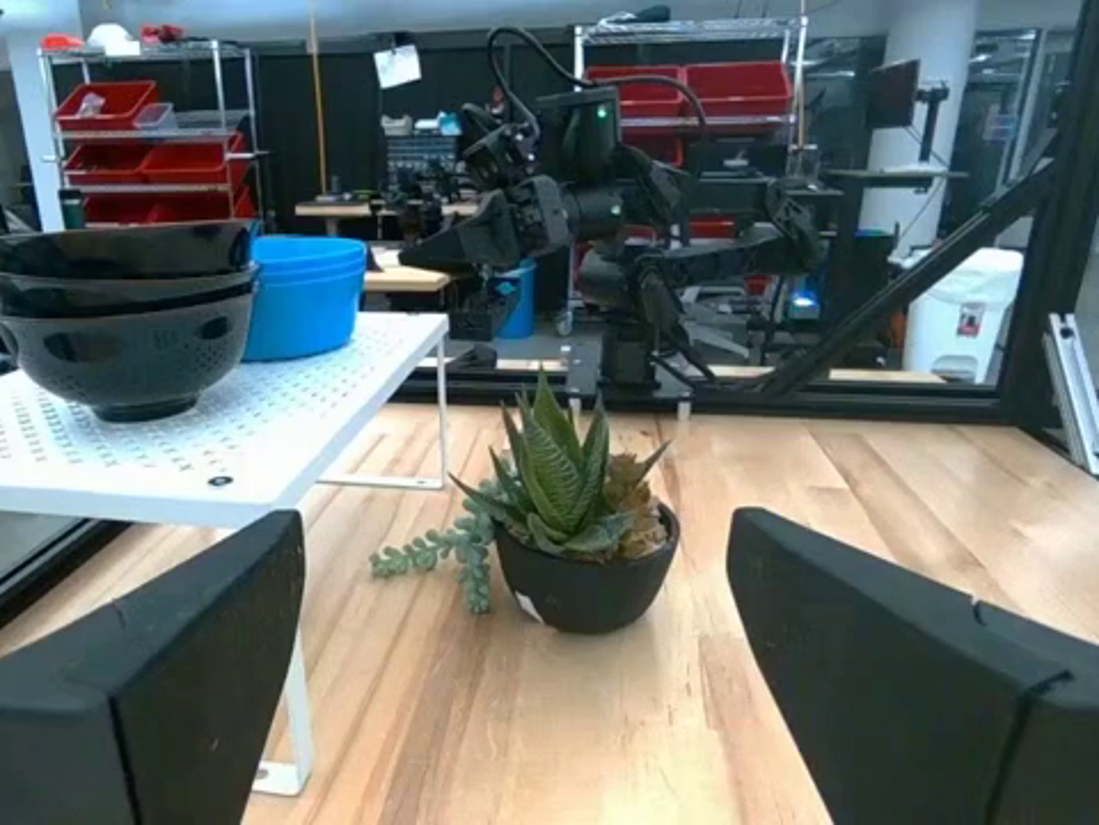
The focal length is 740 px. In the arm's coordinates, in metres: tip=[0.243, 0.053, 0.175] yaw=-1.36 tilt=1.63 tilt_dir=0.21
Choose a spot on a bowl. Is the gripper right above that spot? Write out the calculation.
Bowl: pixel (127, 365)
Where the gripper would land: below the image
Gap right in the image ≈ -0.148 m
Gap up in the image ≈ 0.198 m
Image right, in the arm's axes = (cos(yaw), sin(yaw)) = (cos(-1.36), sin(-1.36)) = (0.209, -0.978)
Image up, in the arm's axes = (-sin(yaw), cos(yaw)) = (0.978, 0.209)
Move = gap right × image right + gap up × image up = -0.148 × (0.209, -0.978) + 0.198 × (0.978, 0.209) = (0.163, 0.186) m
Target = tip + move = (0.243, 0.053) + (0.163, 0.186) = (0.406, 0.239) m
Length of the move = √(0.163² + 0.186²) = 0.247 m
Lined up (within 0.02 m)? 0.247 ≥ 0.02, so no
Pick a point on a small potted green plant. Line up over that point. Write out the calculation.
Small potted green plant: pixel (580, 528)
Where the gripper would land: below the image
Gap right in the image ≈ 0.050 m
Gap up in the image ≈ 0.247 m
Image right, in the arm's axes = (cos(yaw), sin(yaw)) = (cos(-1.36), sin(-1.36)) = (0.209, -0.978)
Image up, in the arm's axes = (-sin(yaw), cos(yaw)) = (0.978, 0.209)
Move = gap right × image right + gap up × image up = 0.050 × (0.209, -0.978) + 0.247 × (0.978, 0.209) = (0.252, 0.003) m
Target = tip + move = (0.243, 0.053) + (0.252, 0.003) = (0.495, 0.056) m
Length of the move = √(0.252² + 0.003²) = 0.252 m
Lined up before moving (within 0.02 m)? 0.252 ≥ 0.02, so no
